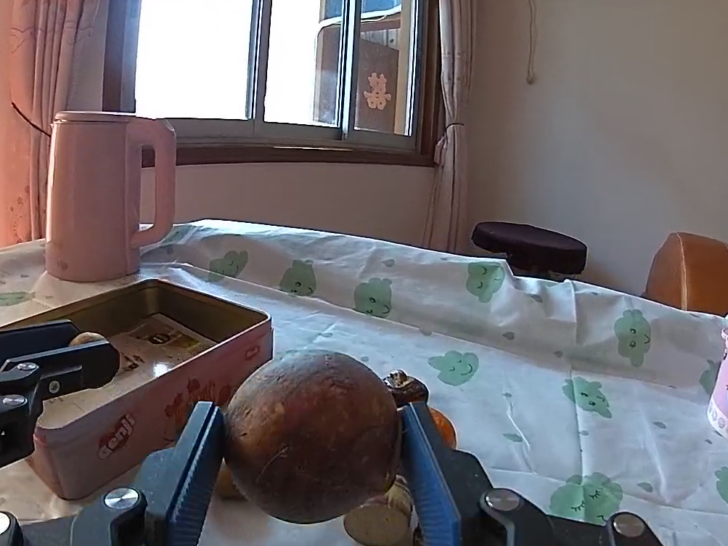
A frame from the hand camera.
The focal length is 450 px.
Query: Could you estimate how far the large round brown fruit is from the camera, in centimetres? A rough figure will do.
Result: about 10 cm
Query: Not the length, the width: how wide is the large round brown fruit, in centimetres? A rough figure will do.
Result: about 5 cm
